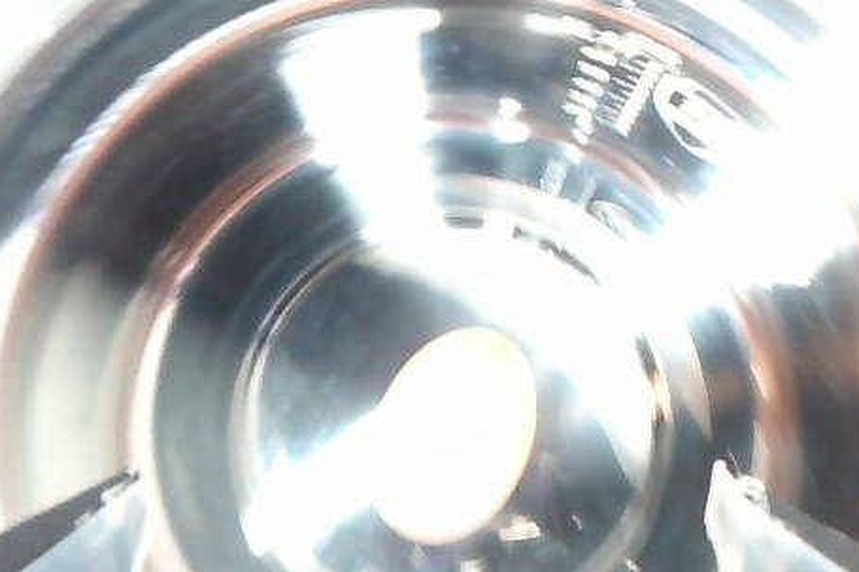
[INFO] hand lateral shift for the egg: 0.005 m to the right.
